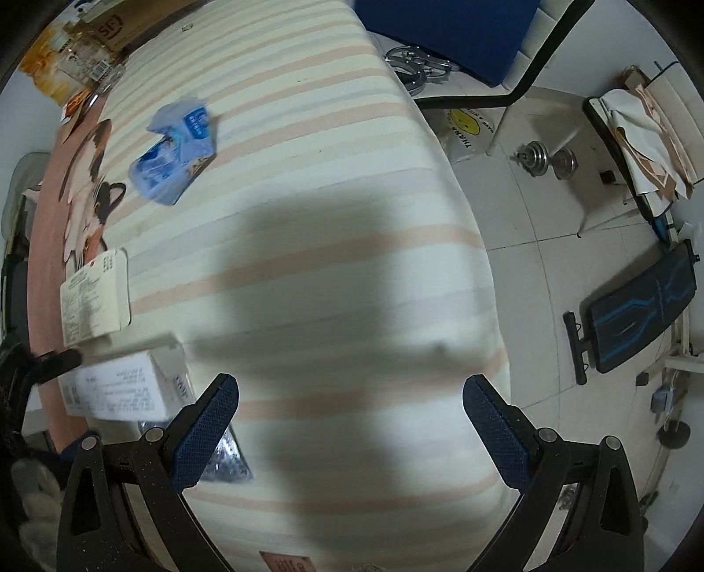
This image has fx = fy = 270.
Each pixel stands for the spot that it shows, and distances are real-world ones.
Operator: Give an estimate of the distance between pixel (411,368) and pixel (384,370). Reply in plain English.
Robot: Best guess: 0.6 in.
Operator: Taking depth into account, what's the distance between pixel (172,381) and pixel (408,159)? Reply in plain English.
Robot: roughly 8.3 in
Operator: how far is the crumpled plastic wrapper at (175,154) from the striped bed at (307,131) in real life
Reply in plain English.
Robot: roughly 4.0 in
Operator: I need the actual distance from pixel (566,421) to pixel (233,418), not the on-screen one. Reply in plain English.
Robot: roughly 47.7 in
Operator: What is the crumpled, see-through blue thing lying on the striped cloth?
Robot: It is a crumpled piece of plastic packaging.
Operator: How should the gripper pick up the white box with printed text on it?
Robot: Grip opposite sides gently to avoid crushing it.
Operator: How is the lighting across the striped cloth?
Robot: It is uneven, with a broad soft shadow darkening the middle of the cloth.
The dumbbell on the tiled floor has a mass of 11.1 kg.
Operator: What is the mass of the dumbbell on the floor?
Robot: The dumbbell has a mass of 11.1 kg.
